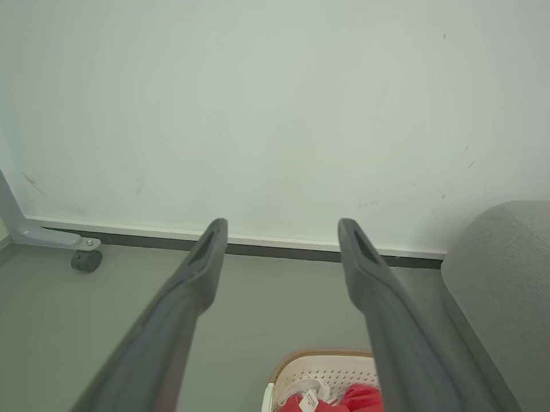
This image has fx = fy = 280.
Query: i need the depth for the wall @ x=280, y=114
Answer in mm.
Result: It's 594mm away.
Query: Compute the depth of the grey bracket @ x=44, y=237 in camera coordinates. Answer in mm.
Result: Close to 648mm.
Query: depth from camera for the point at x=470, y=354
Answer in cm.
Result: 57.2cm.
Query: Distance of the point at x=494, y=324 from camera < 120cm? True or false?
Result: True
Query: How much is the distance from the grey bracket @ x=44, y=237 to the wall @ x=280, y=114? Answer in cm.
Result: Best guess: 62.2cm.
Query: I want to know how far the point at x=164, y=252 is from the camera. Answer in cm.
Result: The depth is 76.2cm.
